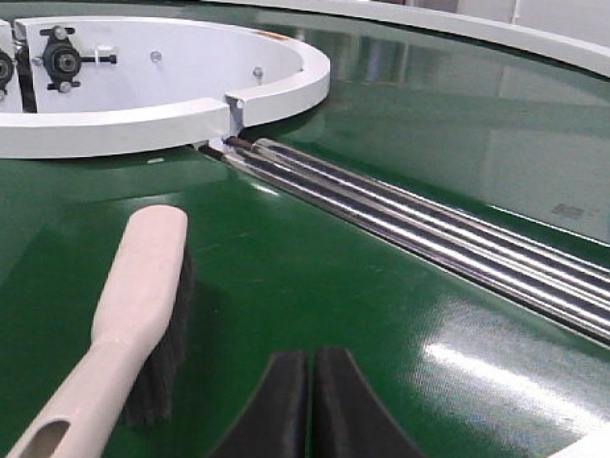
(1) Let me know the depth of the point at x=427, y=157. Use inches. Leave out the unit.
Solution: 27.5
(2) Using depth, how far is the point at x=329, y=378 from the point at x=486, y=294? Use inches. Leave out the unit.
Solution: 14.4
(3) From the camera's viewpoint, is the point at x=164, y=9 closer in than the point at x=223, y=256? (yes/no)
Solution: no
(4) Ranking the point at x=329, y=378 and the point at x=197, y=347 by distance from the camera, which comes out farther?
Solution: point at x=197, y=347
